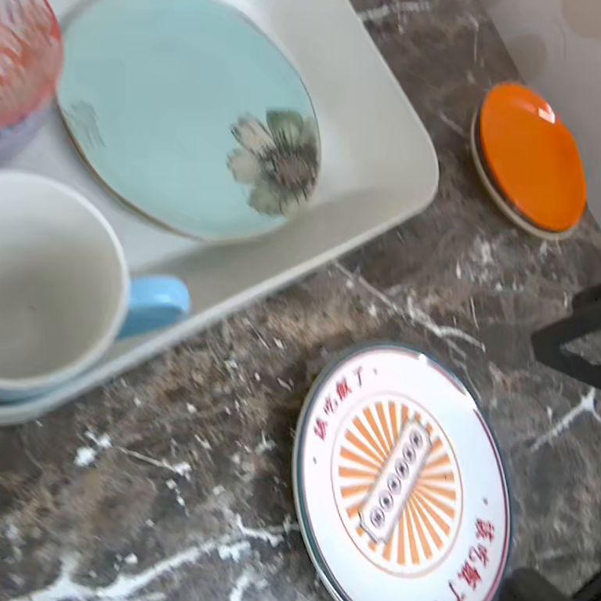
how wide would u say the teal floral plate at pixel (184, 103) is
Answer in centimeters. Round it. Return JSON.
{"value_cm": 20}
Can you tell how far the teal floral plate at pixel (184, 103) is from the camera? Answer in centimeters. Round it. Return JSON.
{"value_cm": 38}
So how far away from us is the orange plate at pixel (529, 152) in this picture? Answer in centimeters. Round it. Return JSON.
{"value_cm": 55}
